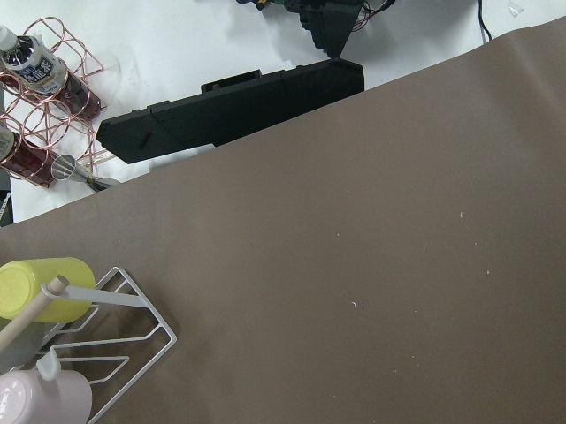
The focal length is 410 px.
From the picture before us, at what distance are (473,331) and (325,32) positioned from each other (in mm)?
466

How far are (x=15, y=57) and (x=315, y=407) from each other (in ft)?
2.06

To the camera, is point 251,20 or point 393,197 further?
point 251,20

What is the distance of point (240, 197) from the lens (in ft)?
1.80

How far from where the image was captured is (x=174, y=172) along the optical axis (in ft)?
1.90

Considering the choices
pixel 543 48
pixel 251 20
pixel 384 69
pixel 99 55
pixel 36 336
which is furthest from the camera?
pixel 99 55

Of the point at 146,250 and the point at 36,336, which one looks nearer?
the point at 36,336

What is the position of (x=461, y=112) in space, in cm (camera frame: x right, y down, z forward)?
(22.4, -12.9, 51.9)

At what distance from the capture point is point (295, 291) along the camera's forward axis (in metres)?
0.50

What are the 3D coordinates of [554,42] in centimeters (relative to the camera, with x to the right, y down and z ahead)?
(34.4, -21.8, 51.9)

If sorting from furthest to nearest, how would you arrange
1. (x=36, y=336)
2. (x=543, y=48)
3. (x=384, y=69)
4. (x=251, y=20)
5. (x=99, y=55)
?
(x=99, y=55) → (x=251, y=20) → (x=384, y=69) → (x=543, y=48) → (x=36, y=336)

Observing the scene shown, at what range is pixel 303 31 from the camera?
717 mm

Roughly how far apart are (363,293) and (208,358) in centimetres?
20.3

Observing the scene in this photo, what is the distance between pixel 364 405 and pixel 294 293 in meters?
0.14

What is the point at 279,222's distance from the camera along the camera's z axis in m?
0.53

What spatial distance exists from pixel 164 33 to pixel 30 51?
26.1cm

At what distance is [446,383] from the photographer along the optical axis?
44.2 cm

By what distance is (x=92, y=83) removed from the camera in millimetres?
785

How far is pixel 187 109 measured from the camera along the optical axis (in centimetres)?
55.7

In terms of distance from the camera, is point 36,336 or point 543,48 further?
point 543,48

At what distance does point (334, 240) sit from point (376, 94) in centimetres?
20.7

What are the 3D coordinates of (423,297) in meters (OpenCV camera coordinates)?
(0.160, 0.095, 0.470)

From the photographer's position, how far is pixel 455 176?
1.639 ft
